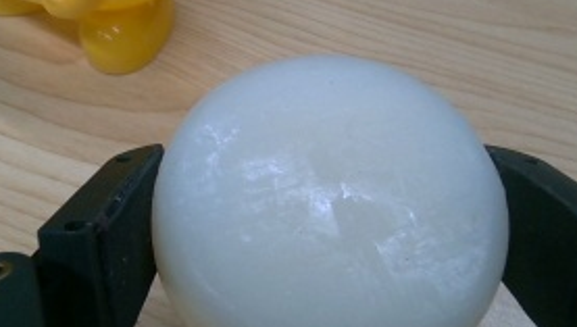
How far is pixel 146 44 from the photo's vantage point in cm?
16.4

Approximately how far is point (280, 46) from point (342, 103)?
4.08 inches

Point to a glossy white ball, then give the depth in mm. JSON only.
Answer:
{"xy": [328, 221], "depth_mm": 71}

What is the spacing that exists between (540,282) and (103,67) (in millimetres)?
150

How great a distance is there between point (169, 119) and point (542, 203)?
0.118 meters

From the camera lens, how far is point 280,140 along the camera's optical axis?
76 mm

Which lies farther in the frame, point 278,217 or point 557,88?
point 557,88

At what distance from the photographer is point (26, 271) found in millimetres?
63

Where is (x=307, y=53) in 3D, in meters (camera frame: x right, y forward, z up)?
(0.007, 0.175, 0.043)

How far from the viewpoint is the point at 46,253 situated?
0.066 m

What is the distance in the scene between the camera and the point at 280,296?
6.8 cm

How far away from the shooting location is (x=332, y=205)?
0.072m

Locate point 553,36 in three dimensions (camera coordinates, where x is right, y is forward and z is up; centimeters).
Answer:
(10.8, 18.4, 5.2)

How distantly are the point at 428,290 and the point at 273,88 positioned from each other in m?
0.043

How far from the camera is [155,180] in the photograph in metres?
0.088

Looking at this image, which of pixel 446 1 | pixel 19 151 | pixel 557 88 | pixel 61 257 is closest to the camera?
pixel 61 257

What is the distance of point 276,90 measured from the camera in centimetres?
8.2

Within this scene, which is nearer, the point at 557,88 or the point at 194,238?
the point at 194,238
